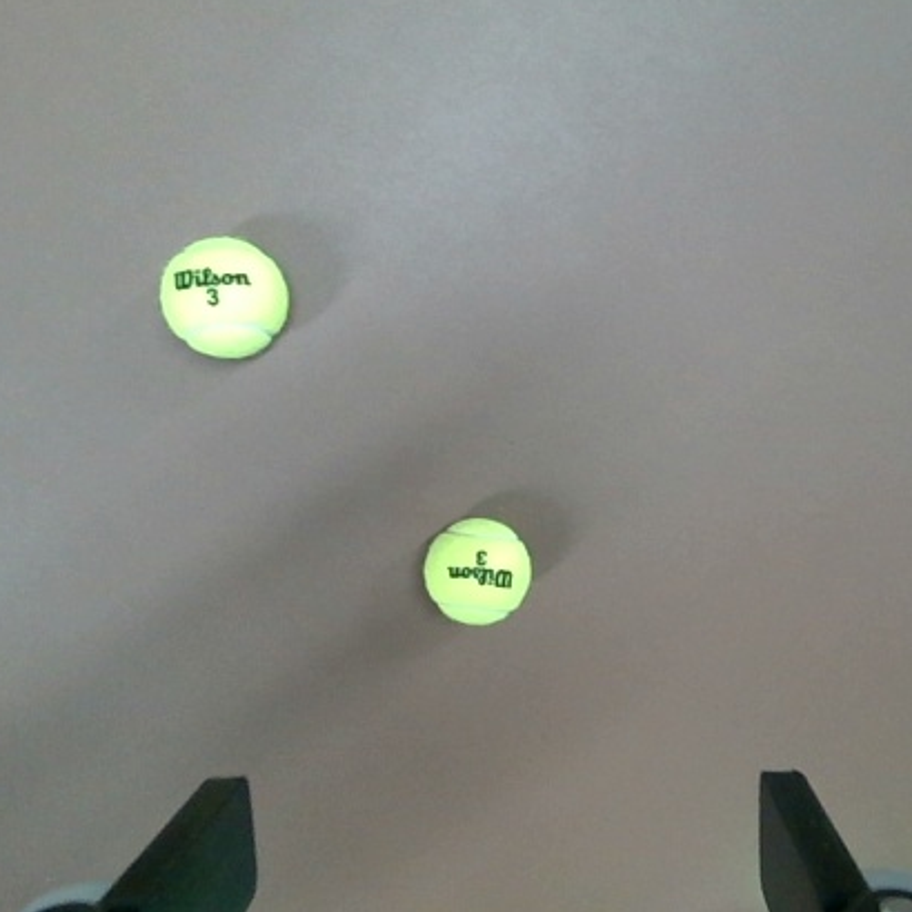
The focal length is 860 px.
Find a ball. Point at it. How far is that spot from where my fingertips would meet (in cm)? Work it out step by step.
Where the fingertips would meet: pixel (506, 788), depth ≈ 16.4 cm
Ball: pixel (225, 294), depth ≈ 47.1 cm
Ahead = object depth - fingertip depth = 47.1 - 16.4 = 30.7 cm
Right of the fingertips ≈ -17.5 cm
Down from the fingertips ≈ -15.9 cm
Distance = √(ahead² + right² + down²) = √(30.7² + (-17.5)² + (-15.9)²) = 38.7 cm
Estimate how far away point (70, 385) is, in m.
0.527
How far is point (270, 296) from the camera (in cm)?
48.6
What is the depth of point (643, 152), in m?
0.549
